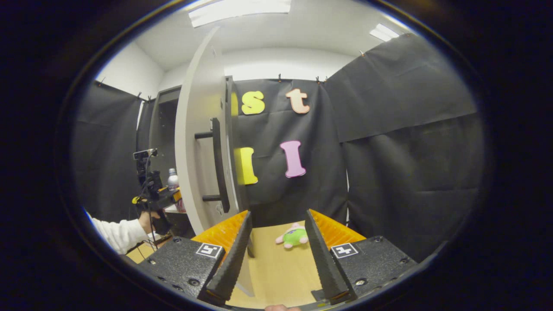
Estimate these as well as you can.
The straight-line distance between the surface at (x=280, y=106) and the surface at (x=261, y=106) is 16 centimeters.
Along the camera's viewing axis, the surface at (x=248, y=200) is 100 centimeters out.
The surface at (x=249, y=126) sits 104 centimeters from the camera.
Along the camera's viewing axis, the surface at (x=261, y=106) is 107 centimeters out.
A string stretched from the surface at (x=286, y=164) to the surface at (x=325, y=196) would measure 46 centimeters.
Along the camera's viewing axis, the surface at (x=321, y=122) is 108 centimeters out.
